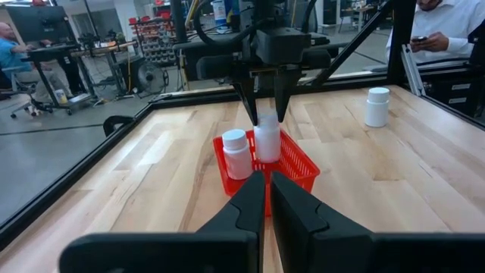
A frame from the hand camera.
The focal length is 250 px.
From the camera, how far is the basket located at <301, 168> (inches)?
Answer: 13 inches
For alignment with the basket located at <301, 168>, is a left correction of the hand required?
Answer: No
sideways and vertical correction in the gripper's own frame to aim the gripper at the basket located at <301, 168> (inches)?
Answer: 3 inches to the right, 4 inches down
